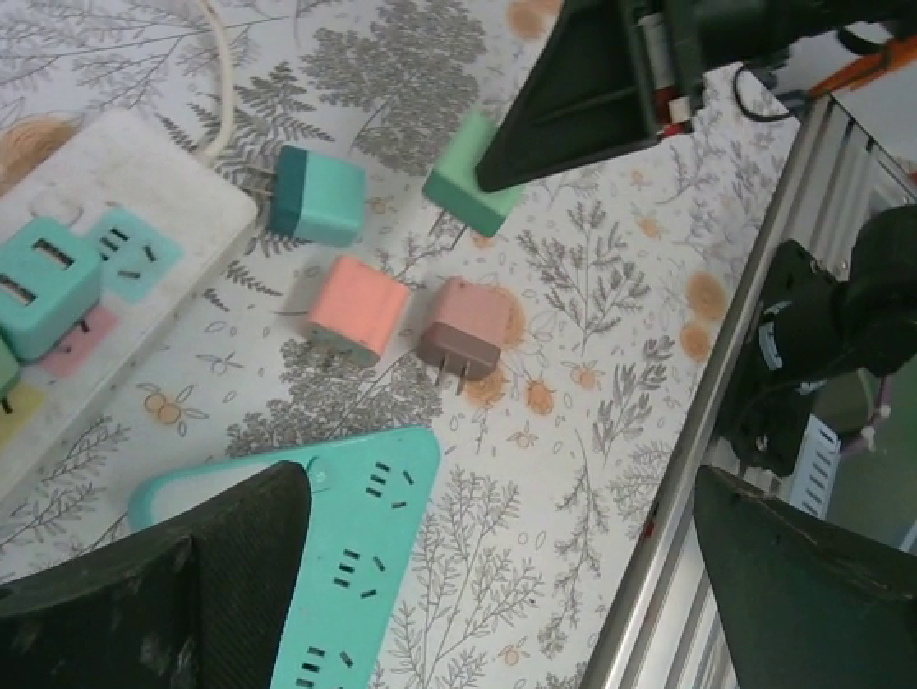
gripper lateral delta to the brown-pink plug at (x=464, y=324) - 1.9cm to the left
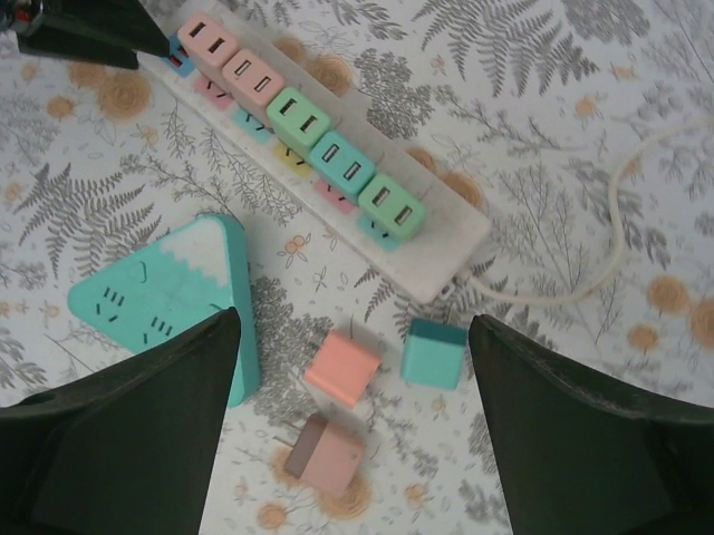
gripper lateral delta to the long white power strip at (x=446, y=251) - 6.3cm to the right
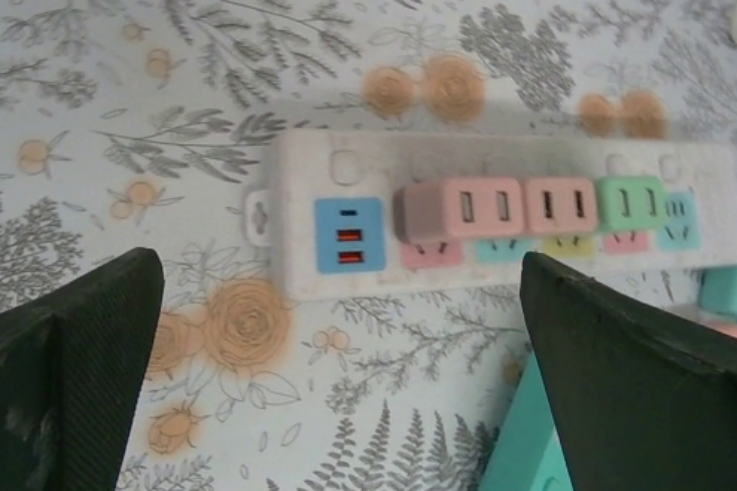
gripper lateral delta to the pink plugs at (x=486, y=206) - 6.1cm to the right
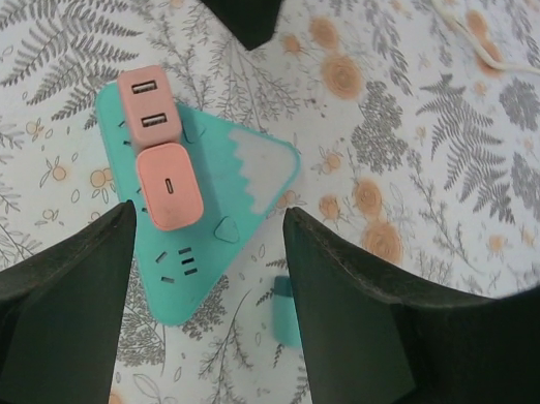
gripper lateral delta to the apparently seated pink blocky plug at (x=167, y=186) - 2.2cm to the left
